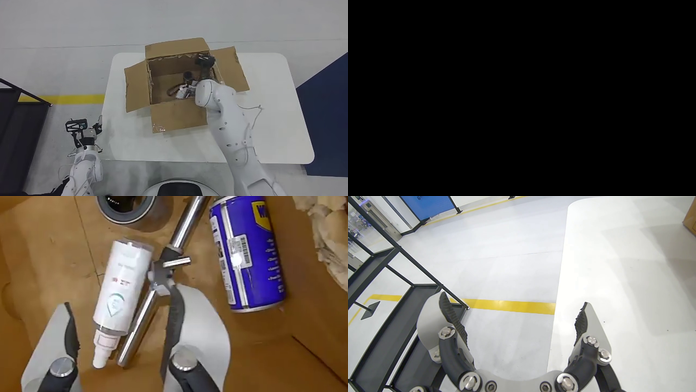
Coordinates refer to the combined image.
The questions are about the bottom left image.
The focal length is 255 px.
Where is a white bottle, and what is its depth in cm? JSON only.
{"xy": [119, 288], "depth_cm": 23.6}
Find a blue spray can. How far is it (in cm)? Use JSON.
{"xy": [249, 251], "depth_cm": 20.0}
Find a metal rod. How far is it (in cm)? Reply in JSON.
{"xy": [189, 207], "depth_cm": 23.8}
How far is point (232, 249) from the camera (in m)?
0.20
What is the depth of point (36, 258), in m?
0.30
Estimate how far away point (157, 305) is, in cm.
26.6
